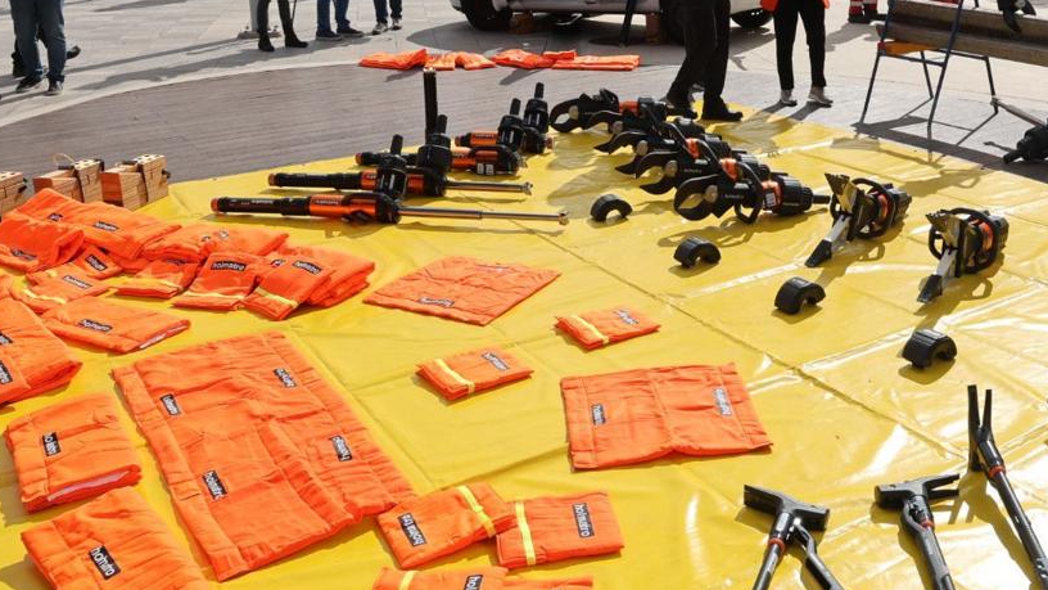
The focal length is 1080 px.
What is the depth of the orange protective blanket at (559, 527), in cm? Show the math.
Edges: (495, 539), (618, 521)
True size ≈ 38.3 cm
Size in pixels = √((618 - 495)² + (539 - 521)²) = 124 px
Distance = focal length × true size / size in pixels = 1080 × 38.3 / 124 = 333.6 cm
